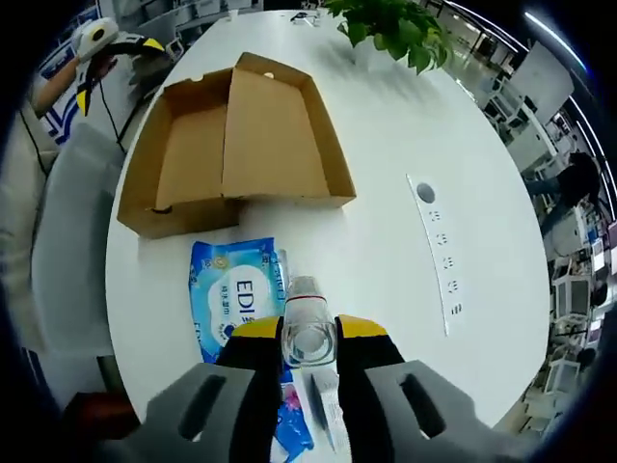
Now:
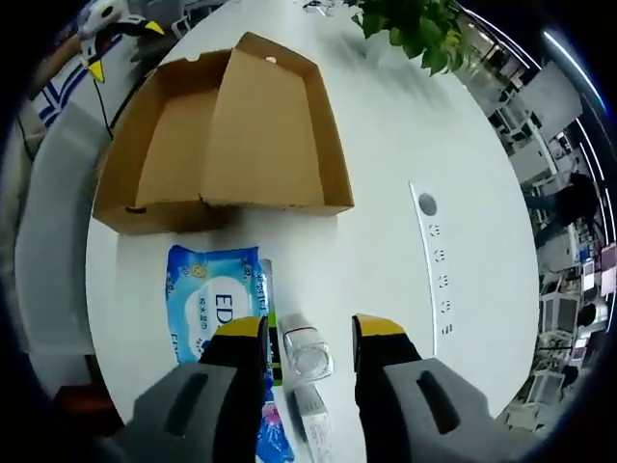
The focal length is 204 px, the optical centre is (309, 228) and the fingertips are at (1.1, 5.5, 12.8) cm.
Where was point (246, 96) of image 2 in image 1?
[252, 110]
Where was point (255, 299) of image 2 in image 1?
[274, 283]
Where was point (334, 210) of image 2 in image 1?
[339, 201]
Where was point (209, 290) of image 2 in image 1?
[231, 278]
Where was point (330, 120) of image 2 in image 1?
[327, 122]
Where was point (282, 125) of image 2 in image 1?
[286, 132]
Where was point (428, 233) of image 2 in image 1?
[428, 219]
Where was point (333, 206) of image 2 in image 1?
[338, 197]
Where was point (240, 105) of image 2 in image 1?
[248, 117]
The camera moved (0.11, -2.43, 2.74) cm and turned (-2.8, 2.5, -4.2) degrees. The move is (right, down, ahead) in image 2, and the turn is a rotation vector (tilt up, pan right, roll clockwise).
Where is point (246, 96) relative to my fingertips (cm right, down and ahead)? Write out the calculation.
In image 1: (252, 110)
Lens distortion: too large to triangulate
Depth by eye ≈ 21.7 cm
Right of the camera ≈ -8.2 cm
Down from the camera ≈ -17.2 cm
From the fingertips = (right, down, depth) - fingertips = (-8.2, -17.2, 21.7) - (1.1, 5.5, 12.8) = (-9.3, -22.7, 8.9) cm
Between the fingers? no
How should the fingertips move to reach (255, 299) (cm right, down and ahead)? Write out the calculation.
In image 1: (274, 283)
Lens distortion: too large to triangulate
Depth by eye ≈ 18.8 cm
Right of the camera ≈ -5.3 cm
Down from the camera ≈ 7.1 cm
From the fingertips = (right, down, depth) - fingertips = (-5.3, 7.1, 18.8) - (1.1, 5.5, 12.8) = (-6.4, 1.6, 6.0) cm
Between the fingers? no
